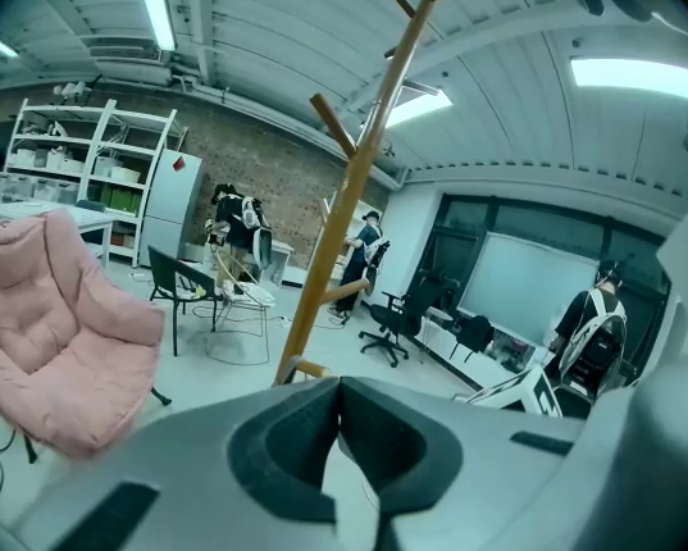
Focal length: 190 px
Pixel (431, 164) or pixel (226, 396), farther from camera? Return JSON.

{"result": "pixel (431, 164)"}

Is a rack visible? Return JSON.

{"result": true}

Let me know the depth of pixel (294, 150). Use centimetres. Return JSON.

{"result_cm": 272}

